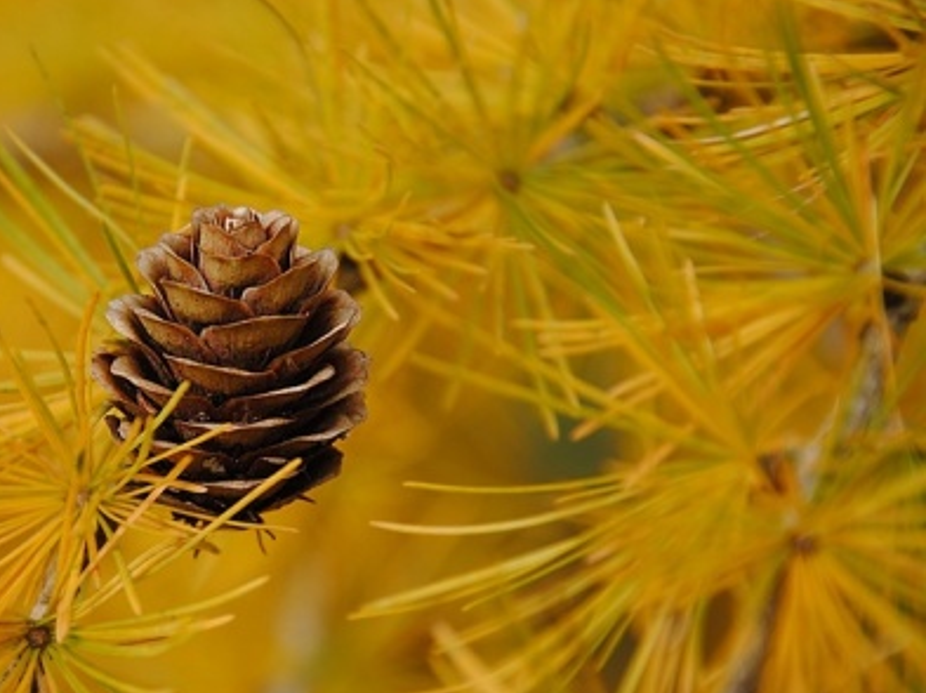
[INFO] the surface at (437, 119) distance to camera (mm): 303
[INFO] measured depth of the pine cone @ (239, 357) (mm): 251
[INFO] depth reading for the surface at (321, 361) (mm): 253
